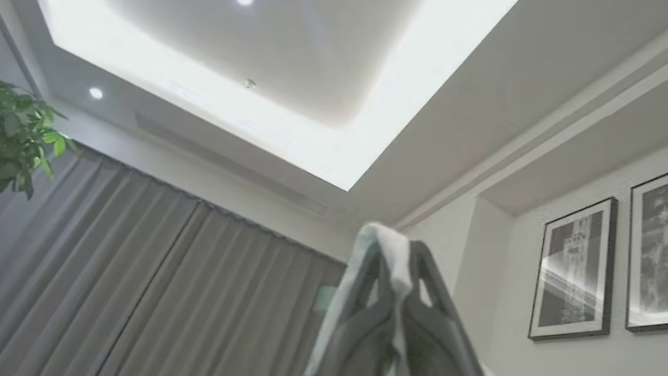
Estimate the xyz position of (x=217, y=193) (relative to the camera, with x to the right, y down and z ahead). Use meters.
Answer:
(-0.983, 0.053, 3.795)

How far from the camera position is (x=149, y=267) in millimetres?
3438

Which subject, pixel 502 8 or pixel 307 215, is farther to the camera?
pixel 307 215

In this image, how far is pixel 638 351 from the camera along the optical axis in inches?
47.48

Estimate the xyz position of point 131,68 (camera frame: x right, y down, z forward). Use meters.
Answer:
(-1.344, -0.798, 3.082)

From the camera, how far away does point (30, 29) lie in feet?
9.861

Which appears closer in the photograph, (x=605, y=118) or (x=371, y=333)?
(x=371, y=333)

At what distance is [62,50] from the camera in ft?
10.228

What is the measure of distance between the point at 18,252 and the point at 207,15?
2203 mm

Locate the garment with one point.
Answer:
(384,239)

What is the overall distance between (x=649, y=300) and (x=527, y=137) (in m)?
1.044

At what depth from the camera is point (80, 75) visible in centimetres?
332.2

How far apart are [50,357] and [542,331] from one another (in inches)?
125.44

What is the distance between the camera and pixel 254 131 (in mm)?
3241

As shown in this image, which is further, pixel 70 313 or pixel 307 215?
pixel 307 215

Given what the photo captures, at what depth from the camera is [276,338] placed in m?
3.528

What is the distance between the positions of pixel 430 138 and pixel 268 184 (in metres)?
1.780

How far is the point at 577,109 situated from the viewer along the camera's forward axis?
1744 mm
